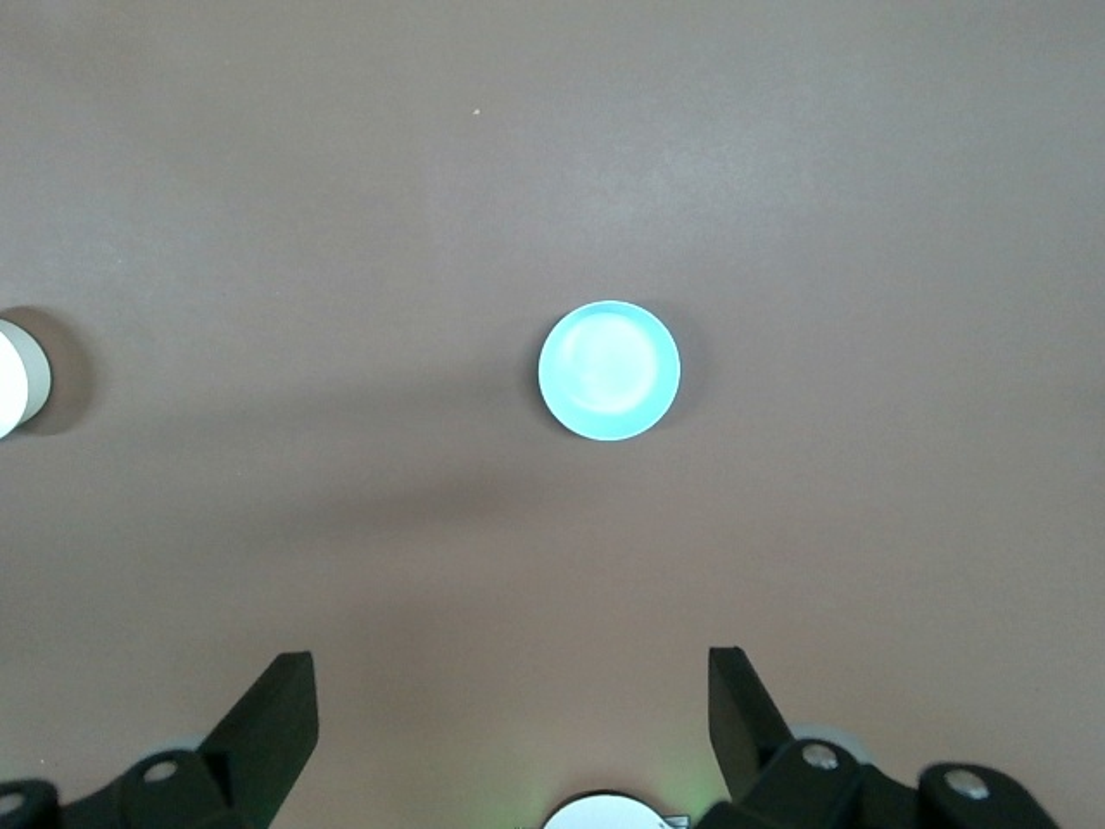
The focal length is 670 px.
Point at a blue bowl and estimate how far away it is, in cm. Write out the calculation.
Position in the image: (610, 373)
Edges: (537, 371), (681, 371)
Span in the image = 681 - 537 = 144 px
Actual span: about 12.5 cm
Distance from the camera = focal length * actual span / span in the image = 670 * 12.5 / 144 = 58.2 cm
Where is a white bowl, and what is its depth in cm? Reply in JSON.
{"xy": [12, 377], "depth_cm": 56.2}
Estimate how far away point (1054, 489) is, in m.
0.627
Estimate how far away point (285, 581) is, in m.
0.657
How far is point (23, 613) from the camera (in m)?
0.667
